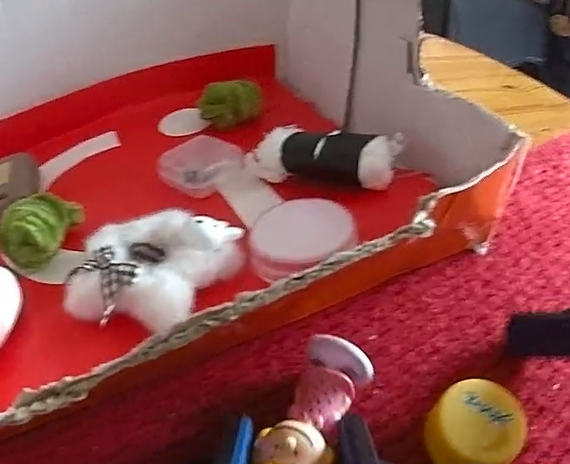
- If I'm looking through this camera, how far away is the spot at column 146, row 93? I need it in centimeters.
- 27.2 centimeters
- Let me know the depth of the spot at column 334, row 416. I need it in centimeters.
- 11.6 centimeters
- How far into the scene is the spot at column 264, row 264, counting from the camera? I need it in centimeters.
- 15.7 centimeters
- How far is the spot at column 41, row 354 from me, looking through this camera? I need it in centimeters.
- 13.3 centimeters
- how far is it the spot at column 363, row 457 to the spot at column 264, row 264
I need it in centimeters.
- 8.0 centimeters
